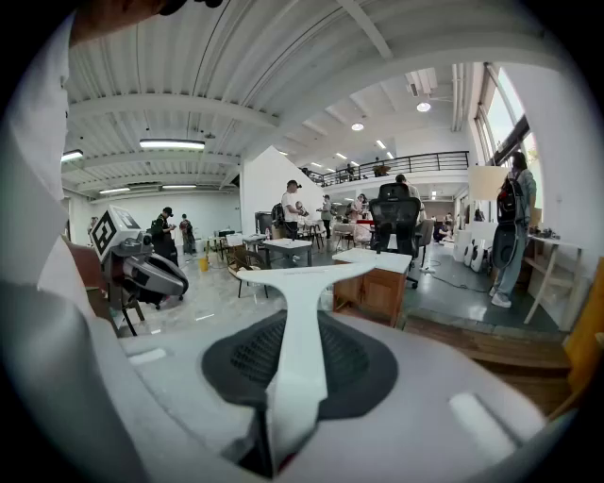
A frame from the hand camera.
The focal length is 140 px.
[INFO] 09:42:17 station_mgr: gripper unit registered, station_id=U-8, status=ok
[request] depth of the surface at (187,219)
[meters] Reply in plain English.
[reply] The picture puts the surface at (187,219) at a depth of 4.81 m.
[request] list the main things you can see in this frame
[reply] There are several people, desks and tables, chairs, a lamp with a pale shade, a cube with a black and white marker, ceiling lights, windows and an upper level with a railing.
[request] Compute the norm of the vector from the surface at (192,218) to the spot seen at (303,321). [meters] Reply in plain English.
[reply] The real-world distance between the surface at (192,218) and the spot seen at (303,321) is approximately 6.69 m.
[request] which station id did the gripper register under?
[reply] It registered under station U-8.
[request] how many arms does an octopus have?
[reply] An octopus has eight arms.
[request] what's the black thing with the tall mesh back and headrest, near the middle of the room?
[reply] An office chair
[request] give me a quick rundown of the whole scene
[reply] It's a wide fisheye view of a bright, white-walled indoor space with a ribbed ceiling and an upper level behind a dark railing. People are standing around among tables and chairs, some wearing backpacks. A pale Y-shaped piece with a dark mesh part behind it fills the foreground.
